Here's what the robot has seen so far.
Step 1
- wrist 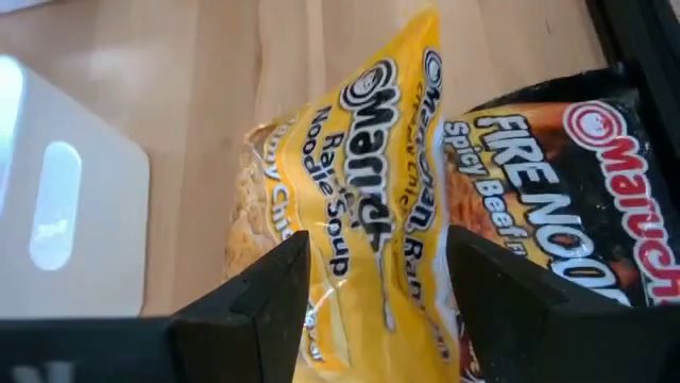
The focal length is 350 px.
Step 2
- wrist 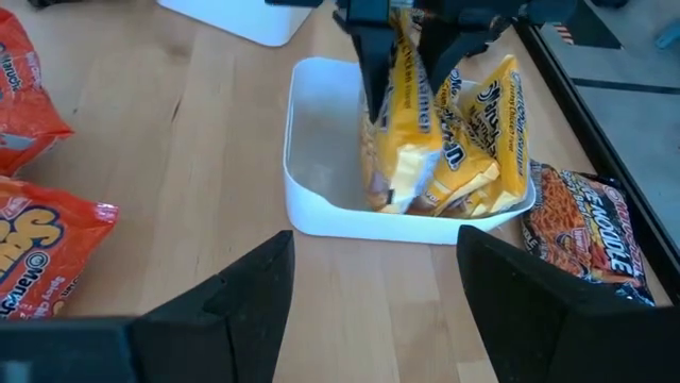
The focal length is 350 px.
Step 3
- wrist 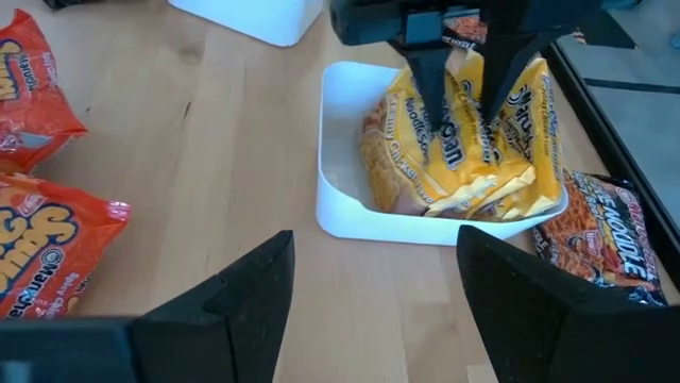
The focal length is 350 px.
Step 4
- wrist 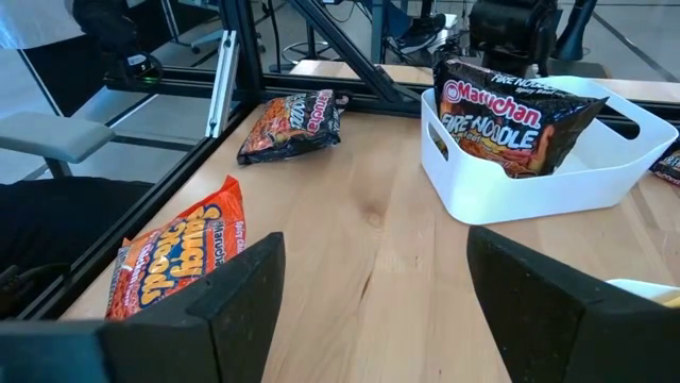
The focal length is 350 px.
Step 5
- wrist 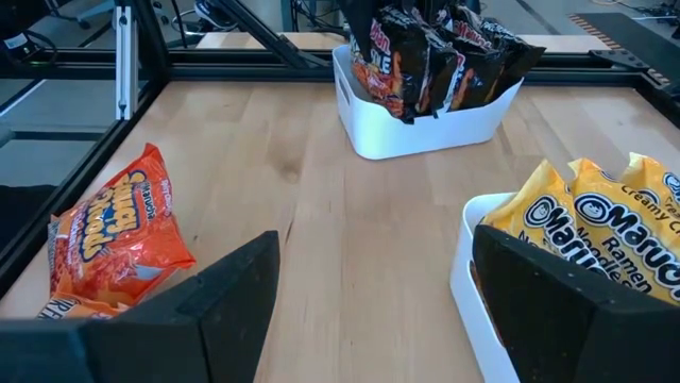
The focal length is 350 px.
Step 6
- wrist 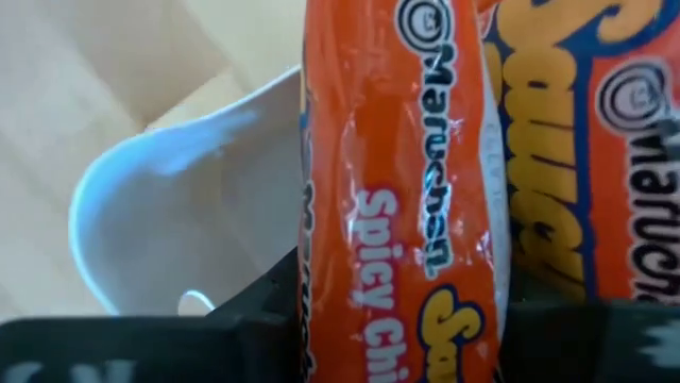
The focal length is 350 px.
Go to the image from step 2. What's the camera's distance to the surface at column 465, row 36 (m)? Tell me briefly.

0.205 meters.

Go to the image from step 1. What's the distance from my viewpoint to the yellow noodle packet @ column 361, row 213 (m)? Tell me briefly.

Around 0.113 meters.

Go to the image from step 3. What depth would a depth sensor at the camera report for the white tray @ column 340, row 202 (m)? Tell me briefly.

Estimated at 0.246 meters.

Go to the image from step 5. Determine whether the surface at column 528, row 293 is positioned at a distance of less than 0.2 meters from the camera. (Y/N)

Y.

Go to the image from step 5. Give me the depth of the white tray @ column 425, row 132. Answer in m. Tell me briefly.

0.380 meters, roughly.

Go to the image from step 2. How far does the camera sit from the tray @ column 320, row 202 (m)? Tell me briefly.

0.244 meters, roughly.

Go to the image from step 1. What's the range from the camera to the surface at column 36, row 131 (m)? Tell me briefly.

Approximately 0.147 meters.

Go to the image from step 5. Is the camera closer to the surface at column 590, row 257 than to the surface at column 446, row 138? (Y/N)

Y.

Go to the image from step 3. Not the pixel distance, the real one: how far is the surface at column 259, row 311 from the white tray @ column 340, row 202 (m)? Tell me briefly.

About 0.174 meters.

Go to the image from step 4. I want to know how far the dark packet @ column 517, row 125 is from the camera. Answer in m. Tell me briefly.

Roughly 0.288 meters from the viewpoint.

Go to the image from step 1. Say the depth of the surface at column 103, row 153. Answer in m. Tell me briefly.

Roughly 0.182 meters.

